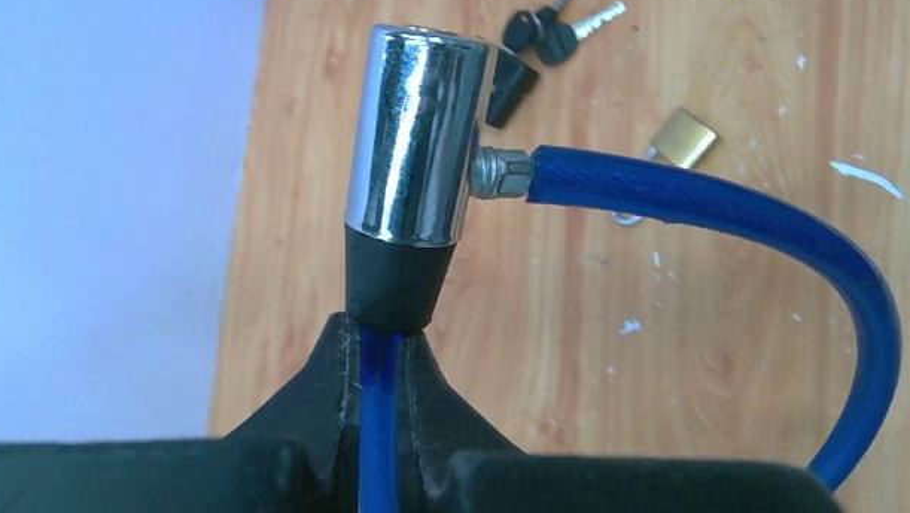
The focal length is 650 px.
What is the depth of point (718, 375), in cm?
33.7
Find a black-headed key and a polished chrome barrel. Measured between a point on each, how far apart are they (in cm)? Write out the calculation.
Black-headed key: pixel (529, 24), depth ~ 44.7 cm
Polished chrome barrel: pixel (428, 66), depth ~ 11.3 cm
Difference across the image ~ 15.9 cm
Depth difference = 44.7 - 11.3 = 33.4 cm
Total distance = sqrt(difference across the image**2 + depth difference**2) = sqrt(15.9**2 + 33.4**2) = 37.0 cm
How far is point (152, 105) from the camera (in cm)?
67.9
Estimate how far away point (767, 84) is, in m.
0.344
